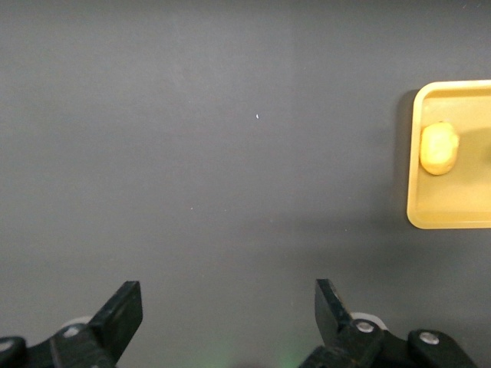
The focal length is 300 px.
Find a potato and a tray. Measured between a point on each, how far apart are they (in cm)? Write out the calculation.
Potato: pixel (439, 148), depth ≈ 51.0 cm
Tray: pixel (453, 218), depth ≈ 57.3 cm
Difference in the image plane ≈ 14.4 cm
Depth difference = 57.3 - 51.0 = 6.3 cm
Total distance = √(difference in the image plane² + depth difference²) = √(14.4² + 6.3²) = 15.7 cm
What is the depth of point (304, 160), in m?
0.57
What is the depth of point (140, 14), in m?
0.53
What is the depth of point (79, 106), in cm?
56.9
